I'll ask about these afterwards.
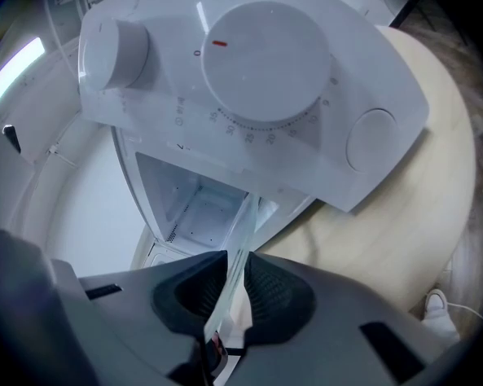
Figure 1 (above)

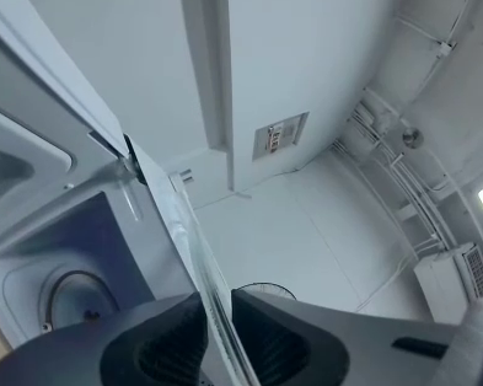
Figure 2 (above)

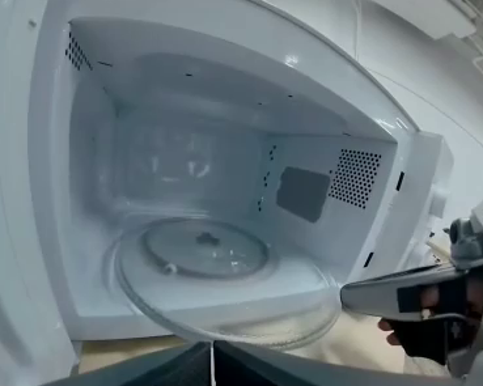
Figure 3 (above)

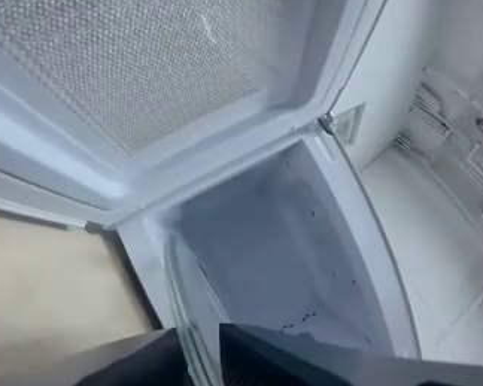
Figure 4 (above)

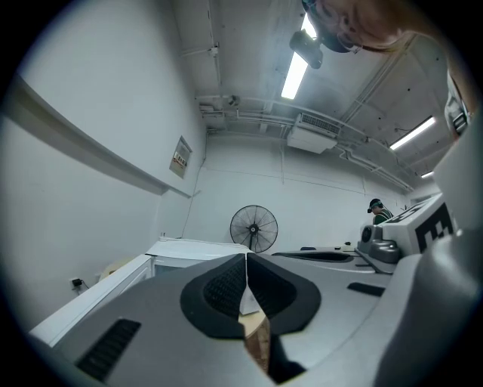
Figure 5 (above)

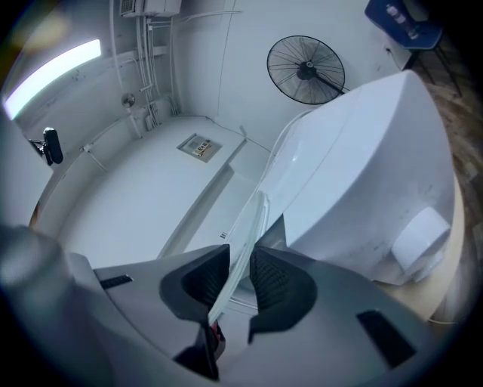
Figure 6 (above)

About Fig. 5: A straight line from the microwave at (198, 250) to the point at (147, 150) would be 112.3cm long.
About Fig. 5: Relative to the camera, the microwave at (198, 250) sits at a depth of 40.3cm.
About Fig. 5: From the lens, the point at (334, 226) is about 204.1cm away.
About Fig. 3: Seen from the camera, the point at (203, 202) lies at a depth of 37.6cm.
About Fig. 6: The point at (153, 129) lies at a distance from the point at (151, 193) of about 129.6cm.
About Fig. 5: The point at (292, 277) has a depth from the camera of 6.6cm.
